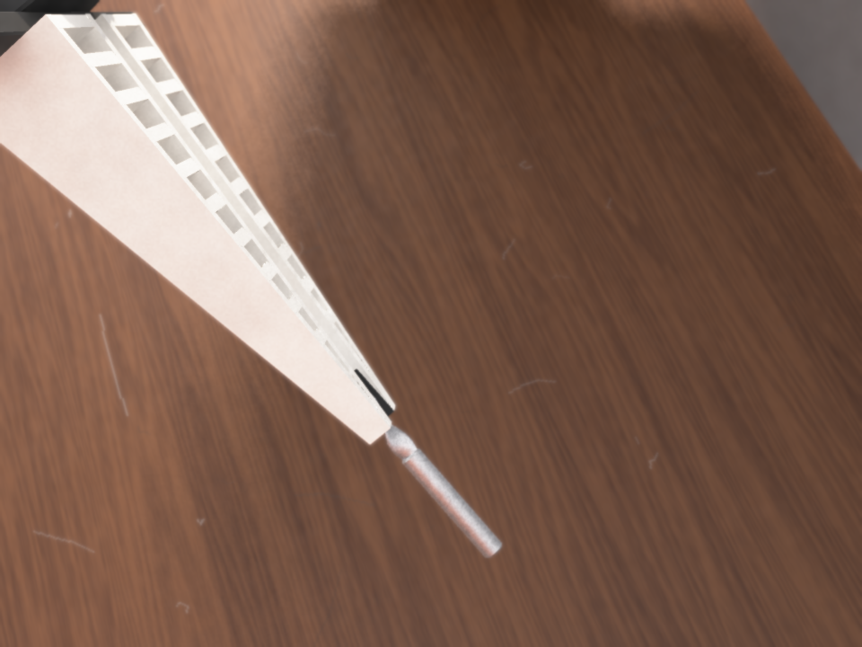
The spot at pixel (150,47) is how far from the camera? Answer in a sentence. In camera coordinates, the spot at pixel (150,47) has a depth of 34.0 cm.
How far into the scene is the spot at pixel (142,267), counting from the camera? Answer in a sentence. The camera sees the spot at pixel (142,267) at a depth of 58.3 cm.
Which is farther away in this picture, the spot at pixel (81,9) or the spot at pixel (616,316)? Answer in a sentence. Checking the spot at pixel (81,9) against the spot at pixel (616,316), the farther from the camera turns out to be the spot at pixel (616,316).
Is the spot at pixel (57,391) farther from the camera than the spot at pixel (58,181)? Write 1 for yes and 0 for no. 1
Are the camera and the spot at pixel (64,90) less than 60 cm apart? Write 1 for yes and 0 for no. 1
